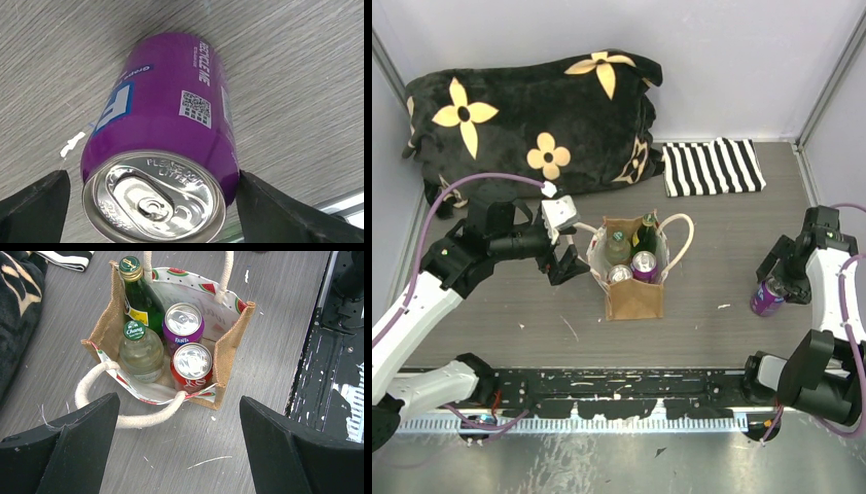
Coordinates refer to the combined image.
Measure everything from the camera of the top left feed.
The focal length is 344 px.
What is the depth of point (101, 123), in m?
0.13
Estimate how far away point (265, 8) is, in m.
0.19
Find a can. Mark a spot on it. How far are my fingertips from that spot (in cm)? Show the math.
Where the fingertips would meet: at (151, 177), depth ≈ 14.9 cm
Can: at (160, 97), depth ≈ 13.2 cm
Forward = object depth − fingertip depth = 13.2 − 14.9 = -1.7 cm
Right of the fingertips ≈ 0.4 cm
Down from the fingertips ≈ -3.3 cm
Total distance = √(forward² + right² + down²) = √((-1.7)² + 0.4² + (-3.3)²) = 3.7 cm
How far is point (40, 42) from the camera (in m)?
0.22
